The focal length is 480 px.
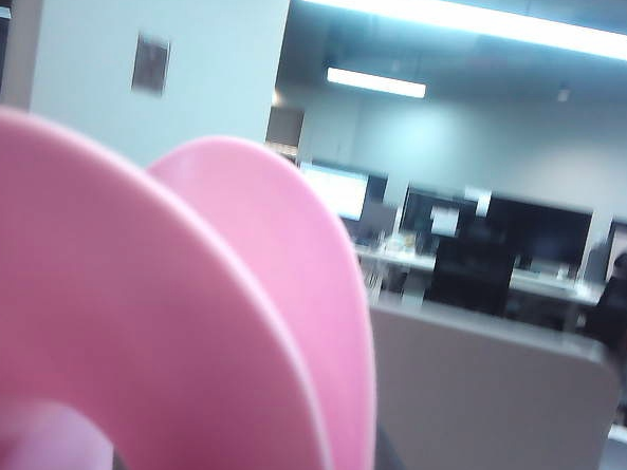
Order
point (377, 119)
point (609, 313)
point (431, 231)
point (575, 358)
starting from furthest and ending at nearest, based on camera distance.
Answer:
point (377, 119) → point (431, 231) → point (609, 313) → point (575, 358)

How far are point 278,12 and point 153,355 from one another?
2.28 meters

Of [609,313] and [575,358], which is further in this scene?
[609,313]

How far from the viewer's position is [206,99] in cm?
200.4

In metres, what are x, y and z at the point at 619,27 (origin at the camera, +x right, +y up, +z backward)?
(2.052, 1.392, -3.155)

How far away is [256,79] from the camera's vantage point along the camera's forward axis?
2.13 m

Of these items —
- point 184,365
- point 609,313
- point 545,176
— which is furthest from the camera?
point 545,176

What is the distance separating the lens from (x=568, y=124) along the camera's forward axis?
424.2 centimetres

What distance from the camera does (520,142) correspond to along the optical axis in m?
4.47

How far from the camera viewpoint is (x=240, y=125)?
2141mm

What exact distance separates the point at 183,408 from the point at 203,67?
2071 mm

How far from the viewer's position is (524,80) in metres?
4.45

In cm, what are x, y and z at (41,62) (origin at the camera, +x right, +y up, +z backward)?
(-89.0, 56.5, -160.0)

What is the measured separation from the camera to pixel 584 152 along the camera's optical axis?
4168mm

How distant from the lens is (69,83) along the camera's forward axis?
1.67m

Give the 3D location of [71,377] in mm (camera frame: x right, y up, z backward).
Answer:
(-33, -19, -67)

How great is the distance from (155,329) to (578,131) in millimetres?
4848

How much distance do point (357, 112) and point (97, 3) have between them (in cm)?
390.9

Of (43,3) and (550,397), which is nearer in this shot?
(550,397)

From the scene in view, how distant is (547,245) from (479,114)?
85.30 inches

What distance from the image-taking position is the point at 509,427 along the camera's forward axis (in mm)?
509

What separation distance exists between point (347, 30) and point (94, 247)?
5.51 m

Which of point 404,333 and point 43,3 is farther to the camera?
point 43,3
